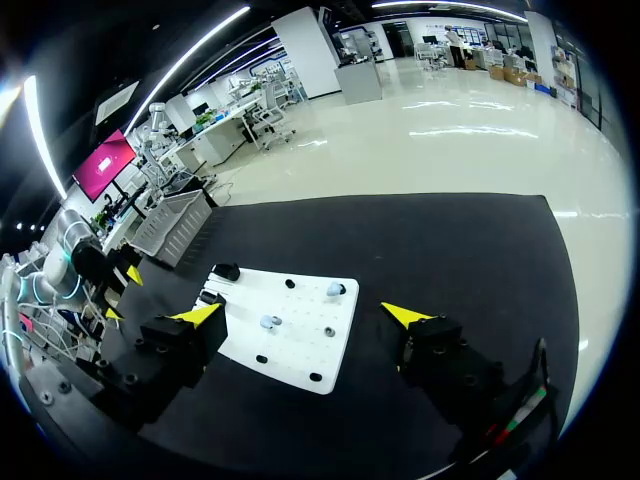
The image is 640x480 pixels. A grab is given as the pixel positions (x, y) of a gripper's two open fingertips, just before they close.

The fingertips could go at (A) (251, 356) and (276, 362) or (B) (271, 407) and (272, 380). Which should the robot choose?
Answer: A

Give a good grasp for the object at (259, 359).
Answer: [[260, 370], [266, 349]]

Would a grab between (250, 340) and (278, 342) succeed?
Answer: No

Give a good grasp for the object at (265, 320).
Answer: [[270, 344], [276, 305]]

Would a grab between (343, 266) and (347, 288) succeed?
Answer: No

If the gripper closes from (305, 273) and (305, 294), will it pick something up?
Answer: No

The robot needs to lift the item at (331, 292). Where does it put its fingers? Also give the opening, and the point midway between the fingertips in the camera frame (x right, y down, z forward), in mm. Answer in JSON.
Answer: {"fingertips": [[335, 275], [338, 312]], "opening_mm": 56, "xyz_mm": [38, 79, 272]}

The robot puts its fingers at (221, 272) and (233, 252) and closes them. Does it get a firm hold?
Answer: No

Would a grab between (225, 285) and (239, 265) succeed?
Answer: Yes

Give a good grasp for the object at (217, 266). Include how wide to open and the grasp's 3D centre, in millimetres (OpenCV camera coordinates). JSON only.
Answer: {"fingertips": [[214, 276], [247, 267]], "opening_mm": 80, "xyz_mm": [-147, 72, 375]}

